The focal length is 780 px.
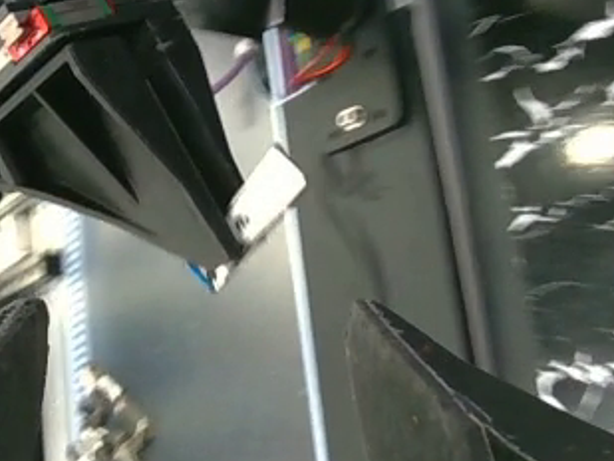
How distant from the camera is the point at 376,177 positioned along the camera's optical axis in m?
0.49

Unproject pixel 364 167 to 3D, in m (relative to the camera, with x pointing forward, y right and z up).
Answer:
(0.497, 0.035, 0.040)

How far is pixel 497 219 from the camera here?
0.43 m

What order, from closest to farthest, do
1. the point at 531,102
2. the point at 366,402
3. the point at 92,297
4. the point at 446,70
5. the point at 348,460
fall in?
the point at 366,402 → the point at 531,102 → the point at 446,70 → the point at 348,460 → the point at 92,297

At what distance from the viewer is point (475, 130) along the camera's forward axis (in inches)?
17.38

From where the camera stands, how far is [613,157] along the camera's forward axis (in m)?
0.38

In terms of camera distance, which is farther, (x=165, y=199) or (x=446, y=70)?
(x=446, y=70)

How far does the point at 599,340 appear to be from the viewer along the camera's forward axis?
0.39 metres

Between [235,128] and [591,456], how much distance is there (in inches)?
21.26

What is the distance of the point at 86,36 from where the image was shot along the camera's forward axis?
8.72 inches

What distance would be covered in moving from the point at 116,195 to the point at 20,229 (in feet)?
2.44

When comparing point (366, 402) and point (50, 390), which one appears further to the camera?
point (50, 390)

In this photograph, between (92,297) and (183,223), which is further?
(92,297)

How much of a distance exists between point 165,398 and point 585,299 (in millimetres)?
389

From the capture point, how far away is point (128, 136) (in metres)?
0.23

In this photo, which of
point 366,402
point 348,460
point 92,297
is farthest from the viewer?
point 92,297

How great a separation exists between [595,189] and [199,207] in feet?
0.76

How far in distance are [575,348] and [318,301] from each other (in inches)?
6.99

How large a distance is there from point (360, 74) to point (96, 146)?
28.5 centimetres

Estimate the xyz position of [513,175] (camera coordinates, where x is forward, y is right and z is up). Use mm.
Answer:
(423, 106, 29)

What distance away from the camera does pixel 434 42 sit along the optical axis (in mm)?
462

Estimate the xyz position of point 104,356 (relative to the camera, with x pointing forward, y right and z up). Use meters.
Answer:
(0.753, -0.201, -0.125)

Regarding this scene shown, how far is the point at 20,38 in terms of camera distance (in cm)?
21.2
